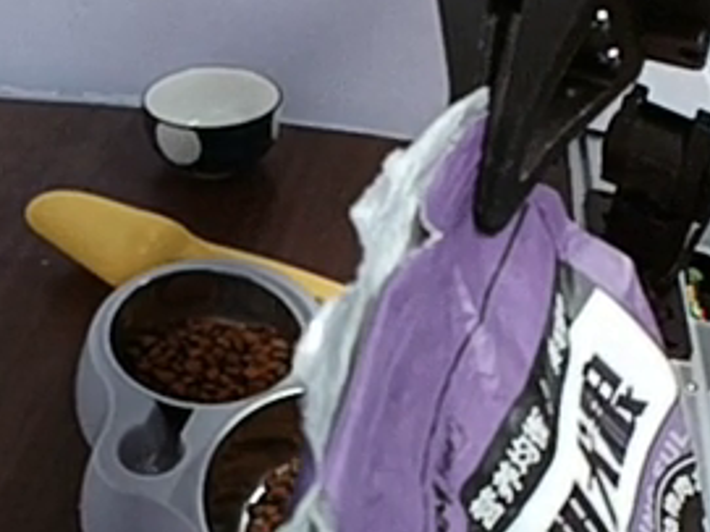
Q: Okay, how far behind the surface at [373, 473] does the surface at [69, 69] sit? Tell me briefly.
A: Close to 28.5 in.
Q: How far does the camera sit from the surface at [339, 150]? Tell me briefly.
A: Depth: 30.5 in.
Q: how far is the surface at [116, 517] from the surface at [339, 150] in real life
Tell me briefly.
A: ~17.3 in
Q: How far away from the viewer does the surface at [402, 161] sit? Tell me briefly.
A: About 7.3 in from the camera.
Q: Along the viewing direction, how far away is the surface at [116, 517]? Tell me briefly.
A: Its depth is about 16.2 in.
Q: Depth of the surface at [192, 38] minus depth of the surface at [352, 190]? Tell me briefly.
A: Around 4.3 in, I think.
